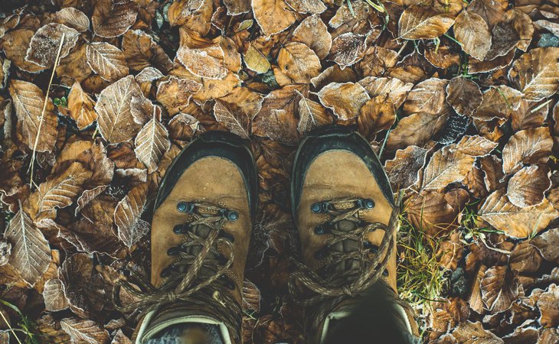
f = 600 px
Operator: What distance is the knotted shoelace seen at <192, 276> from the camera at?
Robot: That's 57.8 cm.
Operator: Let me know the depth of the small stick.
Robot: About 64.6 cm from the camera.
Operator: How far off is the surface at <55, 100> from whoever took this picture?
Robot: That's 65.2 cm.
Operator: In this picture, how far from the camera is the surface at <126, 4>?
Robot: Close to 64.4 cm.
